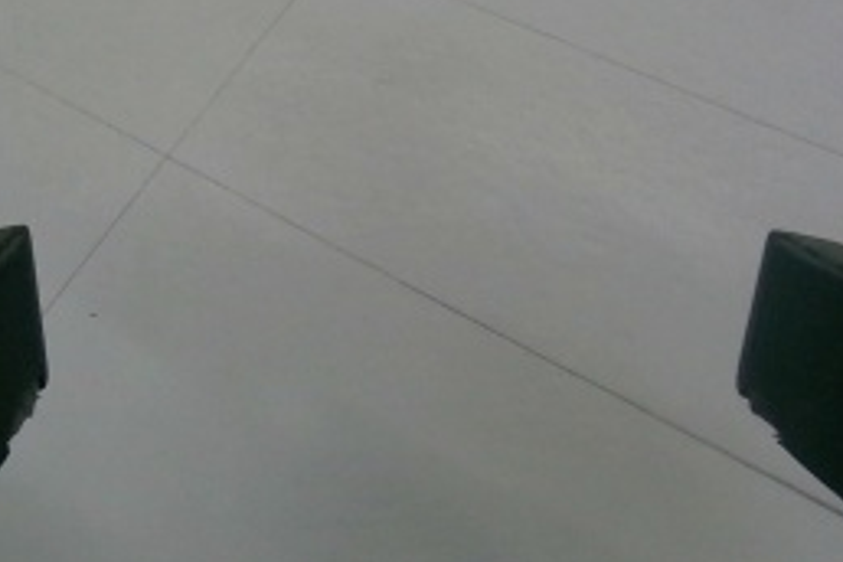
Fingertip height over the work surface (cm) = 7.1
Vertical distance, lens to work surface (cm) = 17.5
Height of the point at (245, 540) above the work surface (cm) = 0.0
